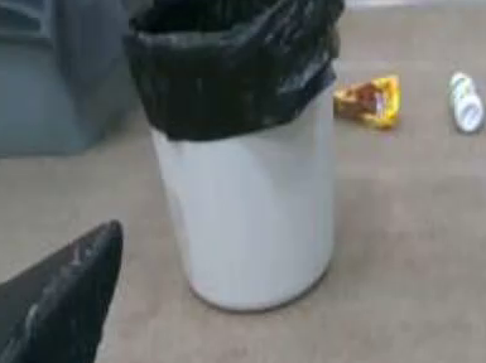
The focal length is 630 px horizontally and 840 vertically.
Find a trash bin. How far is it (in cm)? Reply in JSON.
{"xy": [232, 52], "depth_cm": 59.8}
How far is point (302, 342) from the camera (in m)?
0.685
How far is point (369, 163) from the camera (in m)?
0.985
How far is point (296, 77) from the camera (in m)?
0.616
